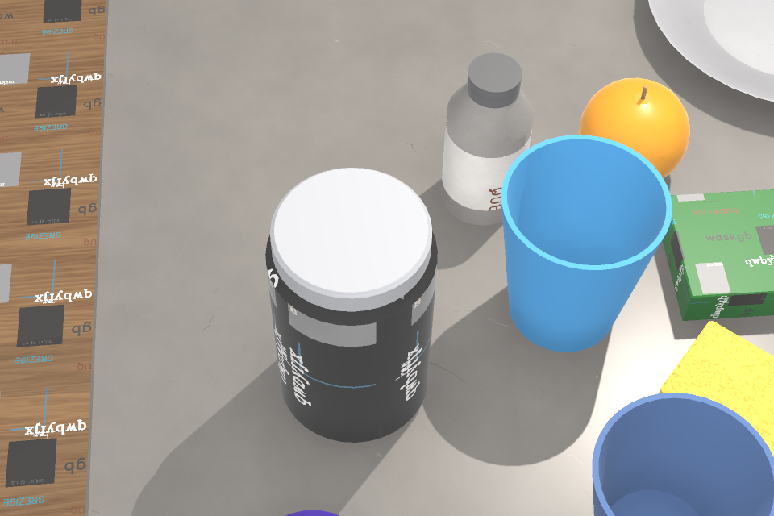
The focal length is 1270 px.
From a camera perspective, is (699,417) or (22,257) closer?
(699,417)

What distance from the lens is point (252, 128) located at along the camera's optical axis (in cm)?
82.1

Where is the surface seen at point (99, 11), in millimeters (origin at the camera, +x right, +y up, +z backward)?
(-393, 336, -1730)

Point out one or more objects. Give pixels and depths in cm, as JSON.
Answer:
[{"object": "bottle", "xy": [484, 138], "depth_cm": 71.5}]

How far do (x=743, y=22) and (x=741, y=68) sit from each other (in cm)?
4.9

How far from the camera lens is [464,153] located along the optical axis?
0.729 m

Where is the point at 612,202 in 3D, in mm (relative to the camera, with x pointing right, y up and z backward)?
(126, 31, -709)

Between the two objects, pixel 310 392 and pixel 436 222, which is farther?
pixel 436 222

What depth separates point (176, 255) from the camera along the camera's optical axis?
30.02 inches

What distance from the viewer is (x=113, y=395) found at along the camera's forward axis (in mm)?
708

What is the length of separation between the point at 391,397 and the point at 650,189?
0.584ft

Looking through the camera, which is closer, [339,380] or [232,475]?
[339,380]

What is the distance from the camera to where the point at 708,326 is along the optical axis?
0.693 meters

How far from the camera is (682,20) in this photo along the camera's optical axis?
0.865 m

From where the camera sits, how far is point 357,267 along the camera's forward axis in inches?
22.94

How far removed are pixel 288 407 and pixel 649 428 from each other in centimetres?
19.6

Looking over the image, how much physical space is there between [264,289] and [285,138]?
11.7 cm

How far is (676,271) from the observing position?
29.32 inches
